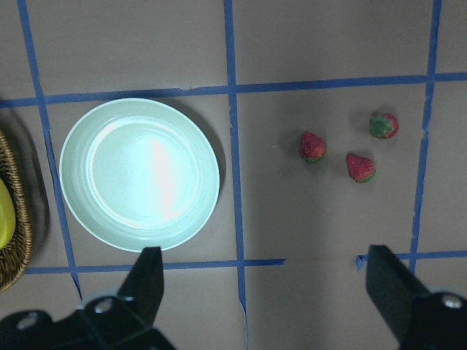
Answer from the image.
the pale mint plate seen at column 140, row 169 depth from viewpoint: 43 centimeters
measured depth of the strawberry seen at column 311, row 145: 40 centimeters
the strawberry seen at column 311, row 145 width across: 3 centimeters
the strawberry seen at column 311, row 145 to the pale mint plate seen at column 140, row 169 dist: 22 centimeters
